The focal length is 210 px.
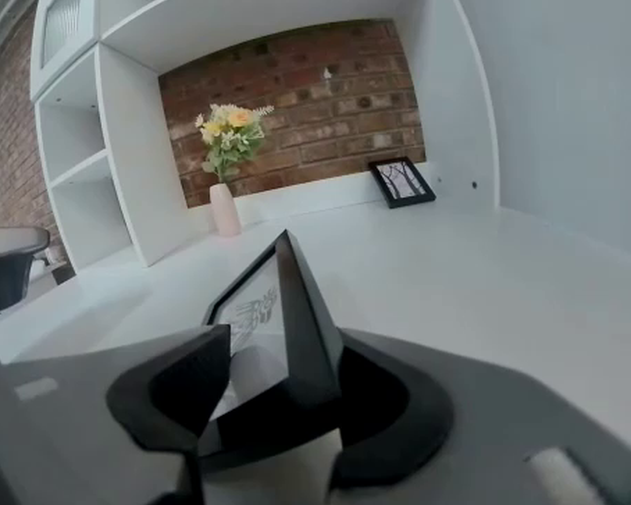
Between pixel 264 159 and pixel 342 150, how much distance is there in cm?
22.9

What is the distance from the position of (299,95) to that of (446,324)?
2.009 feet

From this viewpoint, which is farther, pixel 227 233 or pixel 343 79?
pixel 343 79

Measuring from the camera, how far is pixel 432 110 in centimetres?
40.6

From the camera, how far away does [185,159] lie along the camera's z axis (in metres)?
0.526

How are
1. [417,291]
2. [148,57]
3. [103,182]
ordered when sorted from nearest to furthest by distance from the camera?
[417,291], [148,57], [103,182]

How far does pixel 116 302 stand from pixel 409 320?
0.367 m

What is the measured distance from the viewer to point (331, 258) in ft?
0.940

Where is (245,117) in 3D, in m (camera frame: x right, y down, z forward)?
(-0.125, -0.251, 0.324)

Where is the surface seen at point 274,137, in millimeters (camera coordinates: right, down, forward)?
(-109, -328, 531)

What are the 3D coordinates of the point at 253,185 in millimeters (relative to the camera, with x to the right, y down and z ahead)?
(-182, -198, 583)

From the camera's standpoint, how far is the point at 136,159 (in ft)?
1.016

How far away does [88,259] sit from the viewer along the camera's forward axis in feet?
1.208

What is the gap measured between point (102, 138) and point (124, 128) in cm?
32.7

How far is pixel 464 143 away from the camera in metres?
0.355

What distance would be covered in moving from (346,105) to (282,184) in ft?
0.980

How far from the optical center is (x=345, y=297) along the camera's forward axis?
0.209 metres

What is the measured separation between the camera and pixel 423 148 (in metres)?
0.577

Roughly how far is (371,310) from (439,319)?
5.6 centimetres

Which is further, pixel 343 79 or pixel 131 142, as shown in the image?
pixel 343 79

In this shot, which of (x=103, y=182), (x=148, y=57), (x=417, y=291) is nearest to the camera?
(x=417, y=291)

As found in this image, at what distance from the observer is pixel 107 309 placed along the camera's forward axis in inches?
8.22
